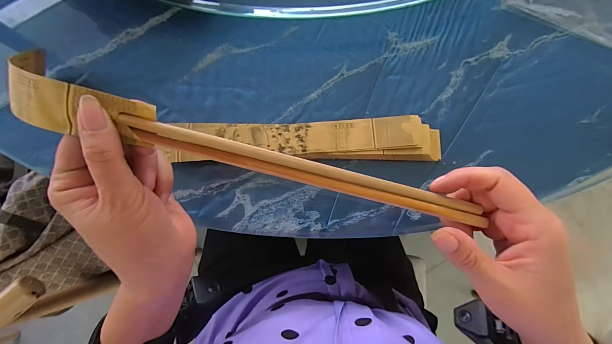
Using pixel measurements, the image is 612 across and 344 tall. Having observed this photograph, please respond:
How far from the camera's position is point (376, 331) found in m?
0.263

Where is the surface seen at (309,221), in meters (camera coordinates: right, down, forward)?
(0.004, 0.049, 0.291)

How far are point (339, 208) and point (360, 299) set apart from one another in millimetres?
149

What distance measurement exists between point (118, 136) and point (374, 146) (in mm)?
209

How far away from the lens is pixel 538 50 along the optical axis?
312 mm

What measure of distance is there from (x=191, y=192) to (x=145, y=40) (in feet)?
0.588

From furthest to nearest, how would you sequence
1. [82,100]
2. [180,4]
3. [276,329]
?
[180,4], [276,329], [82,100]

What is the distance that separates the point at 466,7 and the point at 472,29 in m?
0.027

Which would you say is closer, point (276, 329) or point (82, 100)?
point (82, 100)

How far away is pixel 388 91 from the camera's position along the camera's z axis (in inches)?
12.15

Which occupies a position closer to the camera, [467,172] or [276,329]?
[467,172]

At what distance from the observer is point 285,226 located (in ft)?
0.952

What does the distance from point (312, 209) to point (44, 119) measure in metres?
0.212

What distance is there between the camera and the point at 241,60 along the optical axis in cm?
31.6

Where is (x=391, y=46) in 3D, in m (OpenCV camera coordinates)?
(0.094, -0.137, 0.317)

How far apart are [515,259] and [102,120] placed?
0.853 ft

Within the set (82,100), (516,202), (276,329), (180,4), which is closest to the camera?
(82,100)

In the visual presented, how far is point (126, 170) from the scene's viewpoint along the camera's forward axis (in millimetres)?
169

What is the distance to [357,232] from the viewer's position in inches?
11.46

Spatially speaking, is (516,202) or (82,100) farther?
(516,202)

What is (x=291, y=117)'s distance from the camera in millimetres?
306

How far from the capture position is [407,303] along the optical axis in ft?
1.454

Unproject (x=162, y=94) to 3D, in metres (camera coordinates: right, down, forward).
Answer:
(-0.154, -0.083, 0.312)
